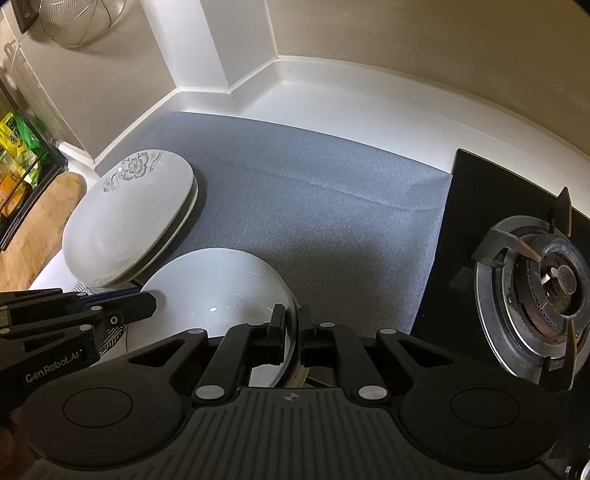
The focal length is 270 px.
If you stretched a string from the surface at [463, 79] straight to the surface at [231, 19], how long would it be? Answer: 38.1 centimetres
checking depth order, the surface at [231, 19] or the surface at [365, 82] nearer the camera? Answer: the surface at [231, 19]
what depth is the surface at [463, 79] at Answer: 30.9 centimetres
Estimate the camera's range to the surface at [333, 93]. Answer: 44.3 centimetres
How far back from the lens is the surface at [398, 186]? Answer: 30.8 centimetres
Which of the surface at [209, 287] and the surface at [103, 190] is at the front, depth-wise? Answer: the surface at [209, 287]
